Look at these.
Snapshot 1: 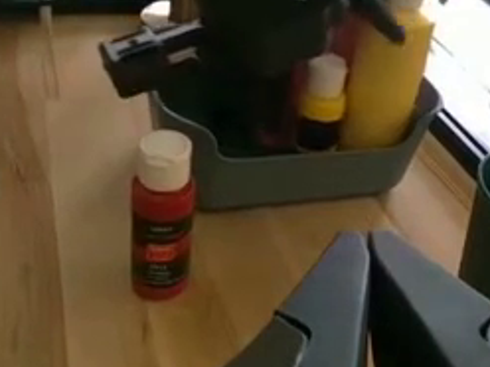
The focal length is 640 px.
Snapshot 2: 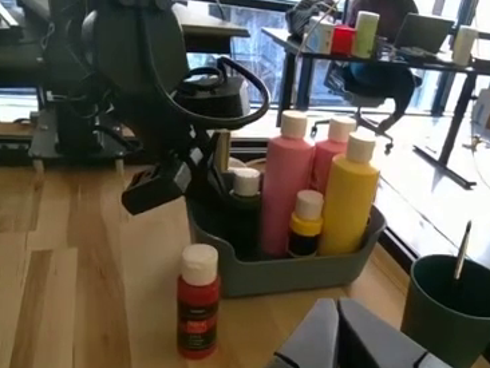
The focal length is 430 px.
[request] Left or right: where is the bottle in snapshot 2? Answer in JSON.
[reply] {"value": "right"}
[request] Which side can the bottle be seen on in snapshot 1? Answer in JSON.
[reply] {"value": "left"}
